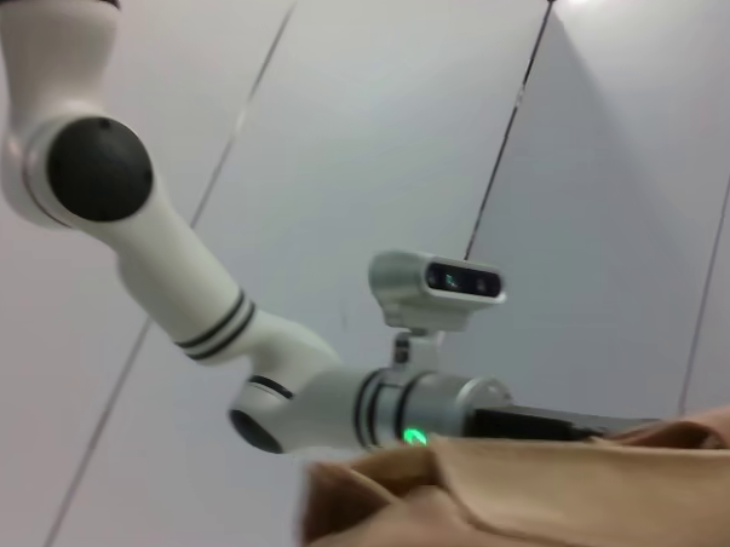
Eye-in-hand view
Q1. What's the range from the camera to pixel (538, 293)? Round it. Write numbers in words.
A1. One hundred centimetres.

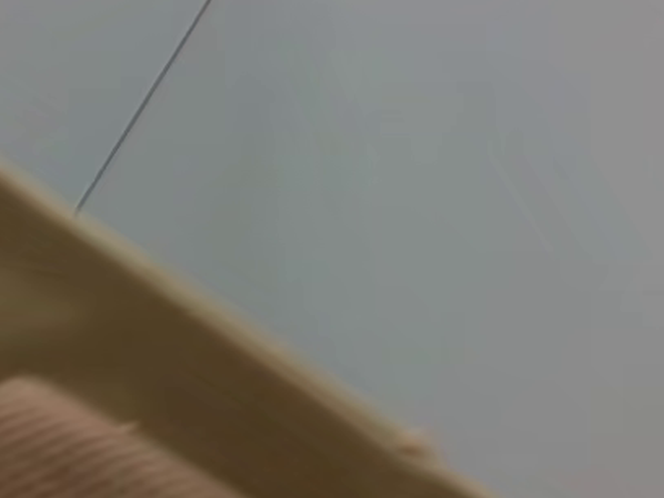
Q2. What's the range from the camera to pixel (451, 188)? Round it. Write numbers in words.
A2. Fifty-four centimetres.

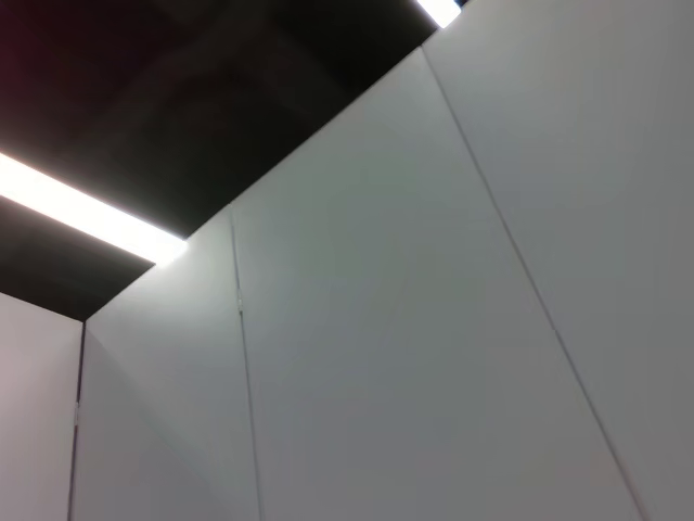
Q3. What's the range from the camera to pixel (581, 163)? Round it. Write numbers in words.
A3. Sixty-five centimetres.

